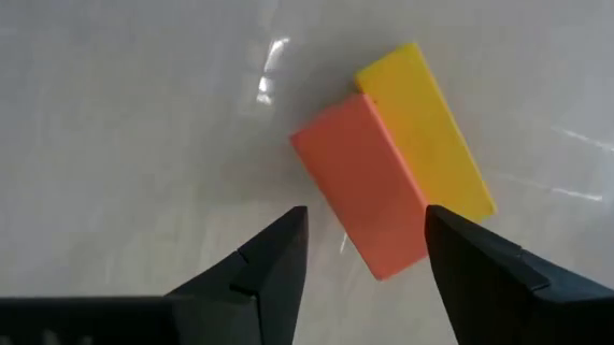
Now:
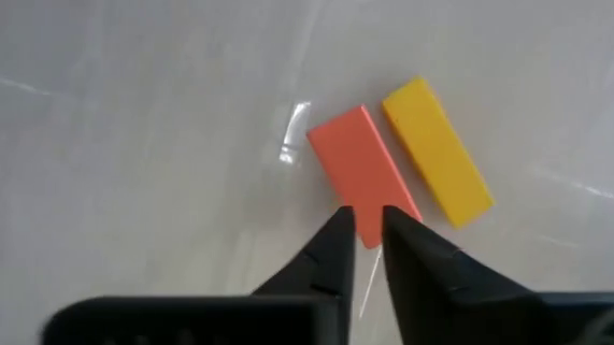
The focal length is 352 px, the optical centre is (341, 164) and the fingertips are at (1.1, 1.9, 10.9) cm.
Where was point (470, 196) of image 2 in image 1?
[469, 200]
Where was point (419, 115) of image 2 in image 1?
[409, 94]
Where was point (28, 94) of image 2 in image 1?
out of view
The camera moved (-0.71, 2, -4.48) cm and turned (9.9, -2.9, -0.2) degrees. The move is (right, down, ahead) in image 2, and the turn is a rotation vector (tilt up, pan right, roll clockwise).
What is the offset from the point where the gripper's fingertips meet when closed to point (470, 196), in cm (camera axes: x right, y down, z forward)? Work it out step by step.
Match in image 1: (469, 200)
Lens distortion: small
Corrected for the turn = (469, 200) rotated by (-9.9, 2.9, 0.2) degrees = (494, 265)
Shift in y = 265 − 196 = 69 px
Pixels from centre = 265 − 164 = 101 px
Depth = (focal length × move down − pixels from centre × move ahead) ÷ shift = (352 × 2 − 101 × (-4.48)) ÷ 69 = (704 − (-452.48)) ÷ 69 = 1156.48 ÷ 69 = 16.8 cm
Right of the camera = (x − centre x) × depth ÷ focal length = (470 − 341) × 16.8 ÷ 352 = 6.2 cm
Down from the camera = (y − centre y) × depth ÷ focal length = (196 − 164) × 16.8 ÷ 352 = 1.5 cm
Offset = (right, down, depth) − fingertips = (6.2, 1.5, 16.8) − (1.1, 1.9, 10.9) = (5.1, -0.4, 5.9) cm
Between the fingers? no
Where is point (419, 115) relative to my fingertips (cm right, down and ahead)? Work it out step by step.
Match in image 1: (409, 94)
Lens distortion: small
Corrected for the turn = (409, 94) rotated by (-9.9, 2.9, 0.2) degrees = (426, 156)
Shift in y = 156 − 115 = 41 px
Pixels from centre = 156 − 164 = -8 px
Depth = (focal length × move down − pixels from centre × move ahead) ÷ shift = (352 × 2 − (-8) × (-4.48)) ÷ 41 = (704 − 35.84) ÷ 41 = 668.16 ÷ 41 = 16.3 cm
Right of the camera = (x − centre x) × depth ÷ focal length = (419 − 341) × 16.3 ÷ 352 = 3.6 cm
Down from the camera = (y − centre y) × depth ÷ focal length = (115 − 164) × 16.3 ÷ 352 = -2.3 cm
Offset = (right, down, depth) − fingertips = (3.6, -2.3, 16.3) − (1.1, 1.9, 10.9) = (2.5, -4.2, 5.4) cm
Between the fingers? no
